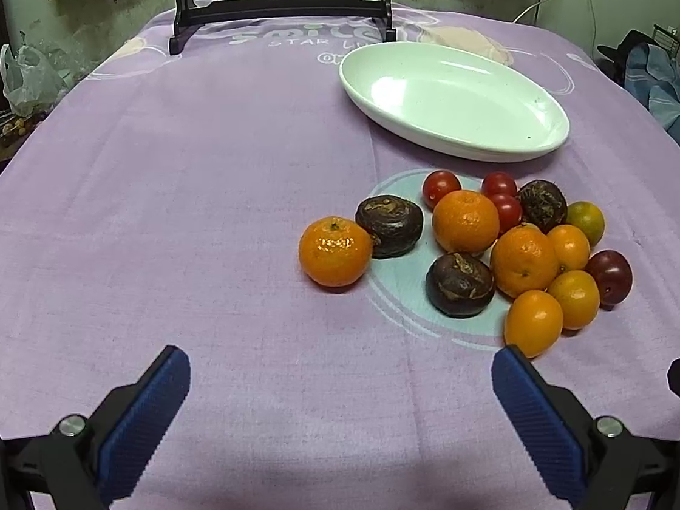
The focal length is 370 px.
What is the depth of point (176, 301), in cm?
20.9
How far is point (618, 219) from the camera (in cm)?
27.5
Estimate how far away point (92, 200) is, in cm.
26.3
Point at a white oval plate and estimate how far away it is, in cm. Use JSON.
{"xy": [452, 101], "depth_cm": 38.4}
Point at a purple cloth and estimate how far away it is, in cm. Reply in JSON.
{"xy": [340, 484], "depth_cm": 14.7}
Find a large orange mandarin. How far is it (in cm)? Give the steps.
Position in the image: (334, 246)
Endpoints: (299, 251), (371, 251)
Size in pixels = 371 - 299 = 72 px
True size ≈ 4.2 cm
Distance = focal length * true size / size in pixels = 370 * 4.2 / 72 = 21.6 cm
